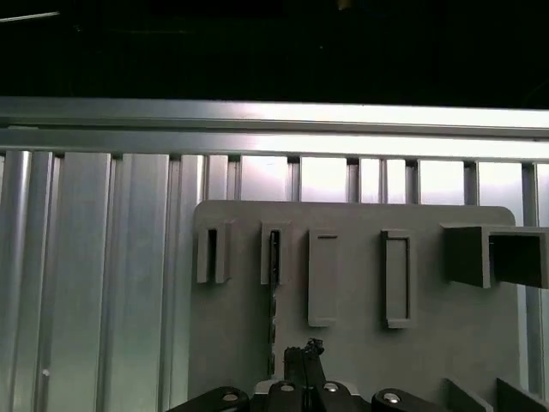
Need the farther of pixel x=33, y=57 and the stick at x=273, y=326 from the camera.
Pixel x=33, y=57 is the farther one.
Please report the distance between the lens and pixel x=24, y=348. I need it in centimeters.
21.7 cm.
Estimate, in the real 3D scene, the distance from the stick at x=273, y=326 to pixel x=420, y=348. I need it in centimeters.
Just about 9.5 cm.
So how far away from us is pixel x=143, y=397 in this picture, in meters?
Close to 0.216 m.
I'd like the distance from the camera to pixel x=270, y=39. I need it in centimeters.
Depth: 97.5 cm.
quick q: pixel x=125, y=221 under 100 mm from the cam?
No
